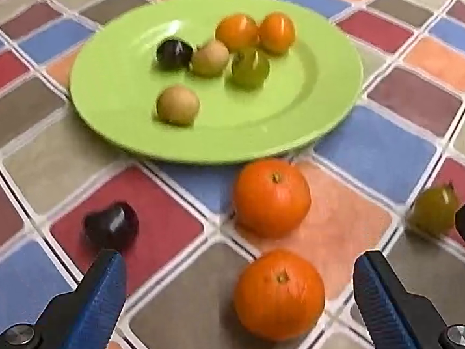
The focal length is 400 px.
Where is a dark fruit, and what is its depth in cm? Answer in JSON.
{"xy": [112, 228], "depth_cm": 18.9}
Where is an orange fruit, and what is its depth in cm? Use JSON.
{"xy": [278, 293], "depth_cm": 15.3}
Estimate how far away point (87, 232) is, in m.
0.188
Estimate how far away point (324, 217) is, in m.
0.216
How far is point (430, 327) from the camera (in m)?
0.077
